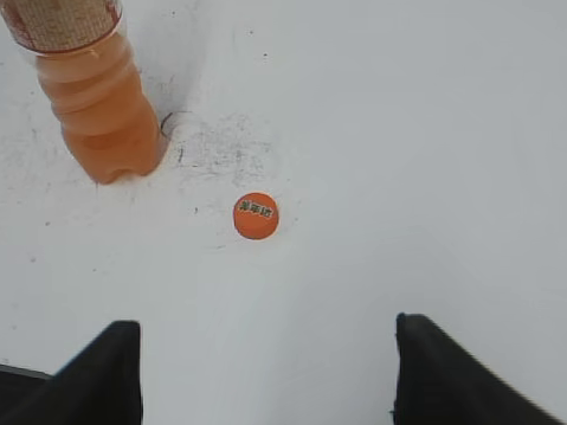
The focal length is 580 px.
Q1. Based on this wrist cam shot, is the bottle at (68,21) left of where the TCP is now? Return a boolean.
A1. true

Q2. How far should the hand move laterally to line up with the orange cap? Reply in plain English.
A2. Looks like 0.5 cm to the left.

Q3. After a 8.1 cm push forward along its pointing axis, is the end effector still shy of the bottle? Return a boolean.
A3. true

Q4. I need the approach-axis distance from the fingertips to the orange cap. Reply in plain English.
A4. Around 23.6 cm forward.

